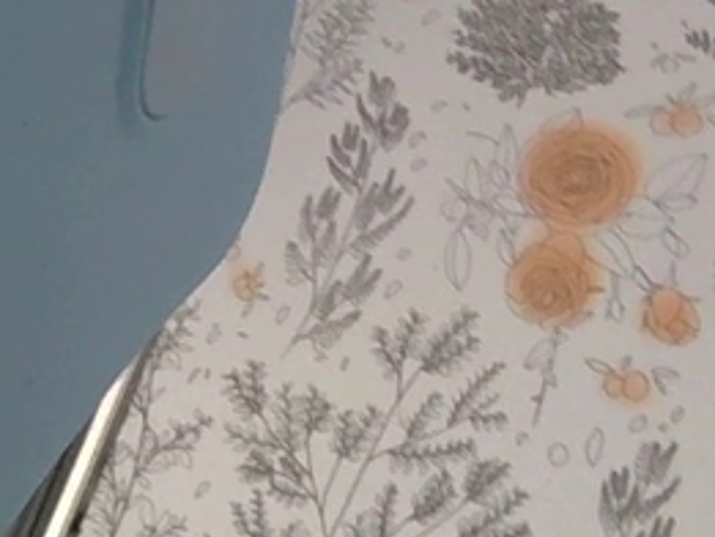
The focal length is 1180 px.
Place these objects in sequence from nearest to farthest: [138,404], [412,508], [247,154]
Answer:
[247,154] → [412,508] → [138,404]

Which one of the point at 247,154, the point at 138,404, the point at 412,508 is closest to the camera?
the point at 247,154

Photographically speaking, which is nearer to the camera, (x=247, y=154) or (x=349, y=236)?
(x=247, y=154)

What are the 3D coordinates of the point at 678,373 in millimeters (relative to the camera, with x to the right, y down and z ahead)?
(99, 32, 366)

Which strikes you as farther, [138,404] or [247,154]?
[138,404]

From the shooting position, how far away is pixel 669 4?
0.422m

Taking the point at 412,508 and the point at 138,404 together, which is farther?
the point at 138,404

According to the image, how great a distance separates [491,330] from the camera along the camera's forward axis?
380mm

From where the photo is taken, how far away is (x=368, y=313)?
38.8 cm

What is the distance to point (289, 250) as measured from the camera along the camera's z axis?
40.2 centimetres

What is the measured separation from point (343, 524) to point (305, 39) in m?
0.179

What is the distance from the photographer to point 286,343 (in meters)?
0.388

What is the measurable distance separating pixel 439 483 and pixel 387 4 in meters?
0.181

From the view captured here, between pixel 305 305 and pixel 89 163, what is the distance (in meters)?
0.299

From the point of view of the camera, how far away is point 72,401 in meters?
0.106

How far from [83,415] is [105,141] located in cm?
2.7

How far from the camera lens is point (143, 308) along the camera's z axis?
0.378ft

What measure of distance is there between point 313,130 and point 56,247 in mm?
331

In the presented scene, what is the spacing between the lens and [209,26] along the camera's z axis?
108mm

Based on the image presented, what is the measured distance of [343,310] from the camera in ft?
1.280

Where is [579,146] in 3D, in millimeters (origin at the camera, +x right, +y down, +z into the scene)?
(77, -42, 403)

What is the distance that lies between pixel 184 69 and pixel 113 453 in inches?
11.48

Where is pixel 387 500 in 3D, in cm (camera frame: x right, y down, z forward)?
(0.9, 6.8, 36.3)
